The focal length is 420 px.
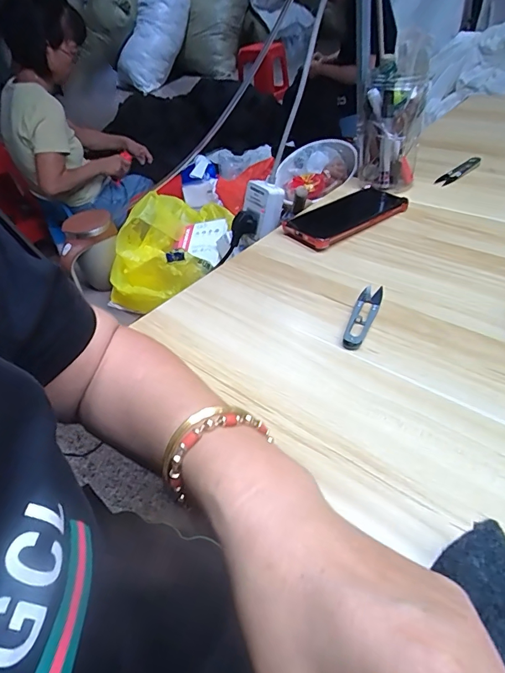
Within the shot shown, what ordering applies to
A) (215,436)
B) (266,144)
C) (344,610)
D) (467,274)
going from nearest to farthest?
1. (344,610)
2. (215,436)
3. (467,274)
4. (266,144)

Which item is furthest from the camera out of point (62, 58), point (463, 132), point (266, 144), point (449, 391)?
point (266, 144)

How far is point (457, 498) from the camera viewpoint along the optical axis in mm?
281

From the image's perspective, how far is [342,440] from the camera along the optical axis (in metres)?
0.32

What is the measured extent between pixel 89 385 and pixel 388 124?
534mm

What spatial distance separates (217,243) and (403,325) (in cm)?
43.9

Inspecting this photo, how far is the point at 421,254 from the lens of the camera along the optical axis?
498 mm

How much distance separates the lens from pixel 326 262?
506 mm

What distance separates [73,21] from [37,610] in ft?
5.45

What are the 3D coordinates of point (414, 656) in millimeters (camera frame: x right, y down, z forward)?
(44, 86, 114)

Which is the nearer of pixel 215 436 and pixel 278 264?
pixel 215 436

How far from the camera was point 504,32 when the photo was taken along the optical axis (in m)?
1.71

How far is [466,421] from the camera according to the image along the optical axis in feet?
1.07

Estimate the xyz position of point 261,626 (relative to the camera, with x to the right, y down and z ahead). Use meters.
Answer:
(0.003, 0.097, 0.141)

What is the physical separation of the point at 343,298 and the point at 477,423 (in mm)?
183

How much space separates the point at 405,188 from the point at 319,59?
1.77 metres

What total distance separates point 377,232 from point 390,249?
0.04m

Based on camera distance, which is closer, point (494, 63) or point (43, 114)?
point (43, 114)

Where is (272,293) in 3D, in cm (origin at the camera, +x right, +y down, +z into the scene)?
(2.2, -4.8, 47.2)

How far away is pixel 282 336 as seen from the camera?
0.41m

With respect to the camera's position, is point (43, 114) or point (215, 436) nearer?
point (215, 436)

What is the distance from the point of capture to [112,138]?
1.65 m

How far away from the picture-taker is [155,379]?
25.6 cm
